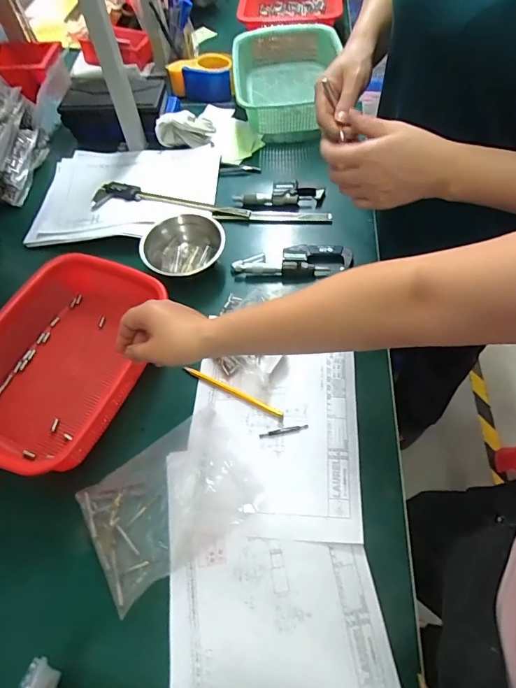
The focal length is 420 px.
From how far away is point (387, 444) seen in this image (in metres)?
0.517

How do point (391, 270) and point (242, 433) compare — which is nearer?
point (391, 270)

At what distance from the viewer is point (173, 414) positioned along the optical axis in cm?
55.3

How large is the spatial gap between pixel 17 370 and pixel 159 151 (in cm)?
48.0

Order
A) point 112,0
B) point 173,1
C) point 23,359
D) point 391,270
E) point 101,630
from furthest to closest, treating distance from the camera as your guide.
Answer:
1. point 112,0
2. point 173,1
3. point 23,359
4. point 101,630
5. point 391,270

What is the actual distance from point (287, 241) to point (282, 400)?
0.283 m

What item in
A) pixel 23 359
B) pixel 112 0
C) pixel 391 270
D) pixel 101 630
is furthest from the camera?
pixel 112 0

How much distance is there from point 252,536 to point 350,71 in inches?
20.55

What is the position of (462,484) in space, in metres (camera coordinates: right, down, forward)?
(0.555, 0.382, 1.139)

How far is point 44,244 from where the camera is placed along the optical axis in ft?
2.236

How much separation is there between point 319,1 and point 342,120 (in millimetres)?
772

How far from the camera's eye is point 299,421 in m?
0.530

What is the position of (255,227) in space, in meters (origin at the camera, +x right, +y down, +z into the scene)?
(-0.004, -0.195, 0.704)

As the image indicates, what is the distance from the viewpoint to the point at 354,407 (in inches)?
21.11

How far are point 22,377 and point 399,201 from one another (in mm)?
526

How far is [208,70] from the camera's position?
83.1 centimetres

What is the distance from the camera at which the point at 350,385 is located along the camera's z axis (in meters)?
0.544

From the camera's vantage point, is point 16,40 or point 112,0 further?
point 112,0

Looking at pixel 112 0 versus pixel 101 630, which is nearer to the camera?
pixel 101 630

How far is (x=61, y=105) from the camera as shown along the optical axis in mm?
767

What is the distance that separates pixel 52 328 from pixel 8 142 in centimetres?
35.0

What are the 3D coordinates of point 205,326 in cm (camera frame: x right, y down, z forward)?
(-4.9, -1.7, 39.8)

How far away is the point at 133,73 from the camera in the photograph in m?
0.879
